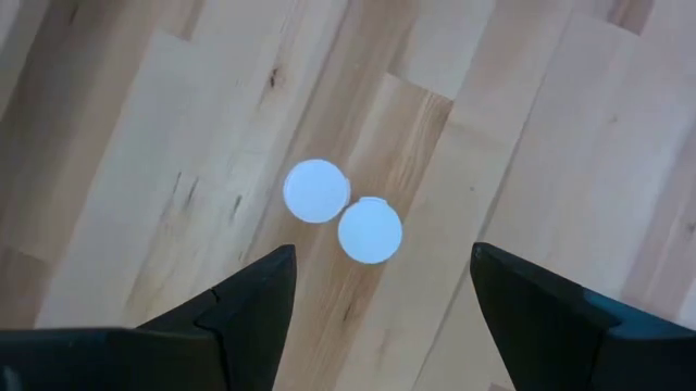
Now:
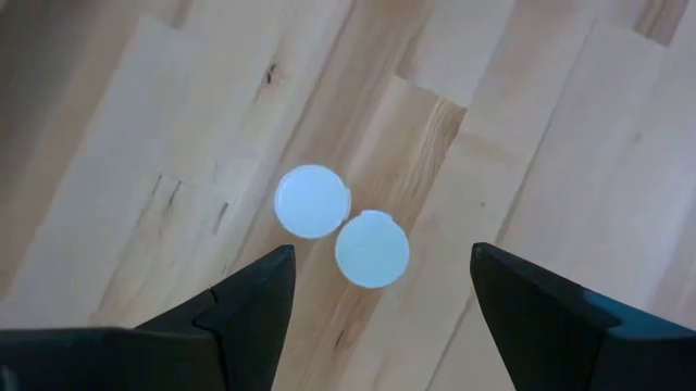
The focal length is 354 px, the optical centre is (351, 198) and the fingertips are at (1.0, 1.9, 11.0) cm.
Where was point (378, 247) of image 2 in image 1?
[375, 228]
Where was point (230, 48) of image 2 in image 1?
[235, 56]
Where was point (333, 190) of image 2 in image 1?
[334, 181]
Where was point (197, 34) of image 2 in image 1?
[205, 45]
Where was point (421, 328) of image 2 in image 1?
[420, 300]
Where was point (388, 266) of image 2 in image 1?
[385, 245]
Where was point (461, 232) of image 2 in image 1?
[453, 215]
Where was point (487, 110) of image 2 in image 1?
[473, 100]
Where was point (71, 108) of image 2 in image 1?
[96, 114]
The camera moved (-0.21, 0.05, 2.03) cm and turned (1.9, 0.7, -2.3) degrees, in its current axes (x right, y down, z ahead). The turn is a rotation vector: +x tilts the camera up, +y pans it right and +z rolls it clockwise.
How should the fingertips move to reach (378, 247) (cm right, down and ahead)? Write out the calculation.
Match in image 1: (375, 228)
Lens distortion: small
With the camera's turn undone = (375, 228) rotated by (-1.9, -0.7, 2.3) degrees = (369, 241)
Parallax in x = 369 - 378 = -9 px, too small to triangulate
Depth by eye ≈ 12.6 cm
Right of the camera = (x - centre x) × depth / focal length = (378 - 351) × 12.6 / 354 = 1.0 cm
Down from the camera = (y - centre y) × depth / focal length = (247 - 198) × 12.6 / 354 = 1.7 cm
Offset = (right, down, depth) - fingertips = (1.0, 1.7, 12.6) - (1.0, 1.9, 11.0) = (0.0, -0.2, 1.6) cm
Between the fingers? no
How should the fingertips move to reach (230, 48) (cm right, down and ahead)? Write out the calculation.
Match in image 1: (235, 56)
Lens distortion: small
With the camera's turn undone = (235, 56) rotated by (-1.9, -0.7, 2.3) degrees = (237, 64)
Parallax in y = 64 - 48 = 16 px
Pixels from centre = 64 - 198 = -134 px
Depth = (focal length × move down - pixels from centre × move ahead) / parallax = (354 × 0.05 - (-134) × 2.03) / 16 = (17.7 - (-272.02)) / 16 = 289.72 / 16 = 18.1 cm
Right of the camera ≈ -6.3 cm
Down from the camera ≈ -7.8 cm
Offset = (right, down, depth) - fingertips = (-6.3, -7.8, 18.1) - (1.0, 1.9, 11.0) = (-7.3, -9.7, 7.1) cm
Between the fingers? no
